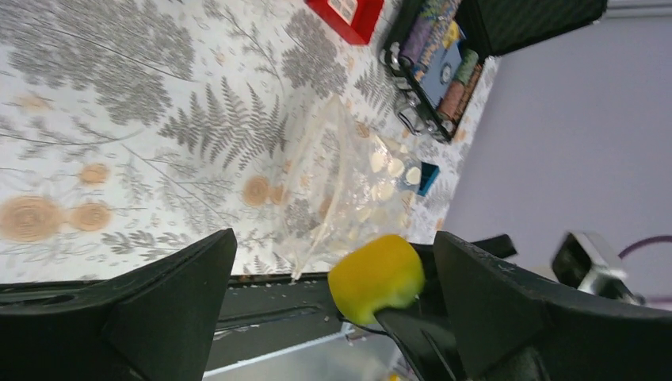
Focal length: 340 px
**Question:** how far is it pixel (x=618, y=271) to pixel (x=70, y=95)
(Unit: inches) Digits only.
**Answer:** 16.8

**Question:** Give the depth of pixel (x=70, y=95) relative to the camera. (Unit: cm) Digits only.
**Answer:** 26.6

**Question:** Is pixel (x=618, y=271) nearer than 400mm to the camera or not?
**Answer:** Yes

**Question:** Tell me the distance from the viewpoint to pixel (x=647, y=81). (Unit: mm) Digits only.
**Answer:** 737

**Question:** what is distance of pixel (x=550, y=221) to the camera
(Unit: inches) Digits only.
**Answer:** 32.1

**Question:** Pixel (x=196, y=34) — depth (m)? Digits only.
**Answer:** 0.321

